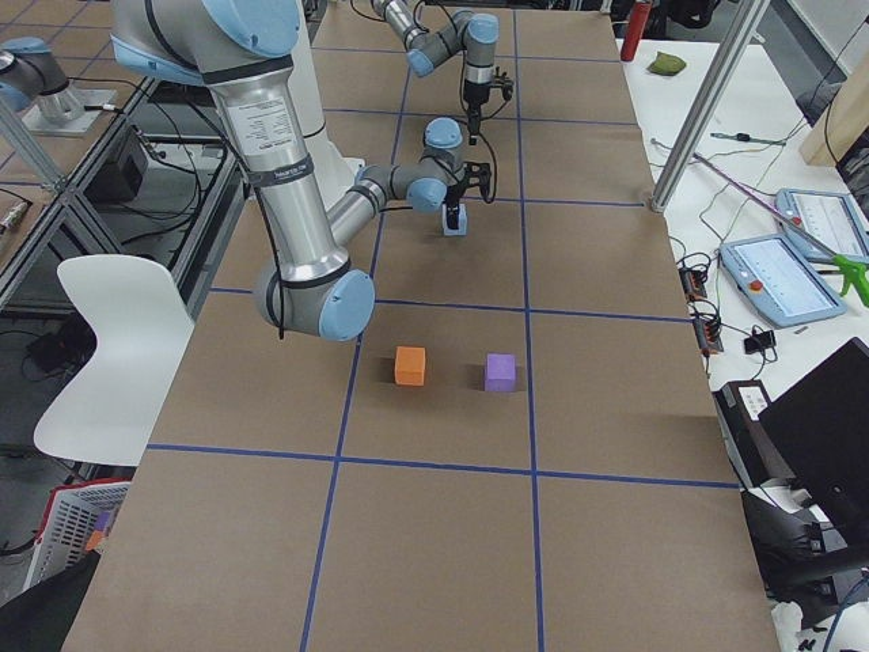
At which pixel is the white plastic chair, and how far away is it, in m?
(137, 310), 1.535 m
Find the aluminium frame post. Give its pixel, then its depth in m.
(739, 38), 1.037 m
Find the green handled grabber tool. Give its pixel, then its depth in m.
(856, 270), 1.321 m
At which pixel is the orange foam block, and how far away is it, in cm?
(410, 363), 107.1 cm
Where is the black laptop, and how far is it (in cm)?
(819, 429), 87.4 cm
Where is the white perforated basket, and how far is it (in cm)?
(72, 511), 163.1 cm
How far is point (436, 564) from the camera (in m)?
0.909
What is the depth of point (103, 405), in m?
1.506
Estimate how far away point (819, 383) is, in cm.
85.1
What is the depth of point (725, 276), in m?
1.423
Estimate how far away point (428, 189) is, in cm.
102.7
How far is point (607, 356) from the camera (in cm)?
115.8
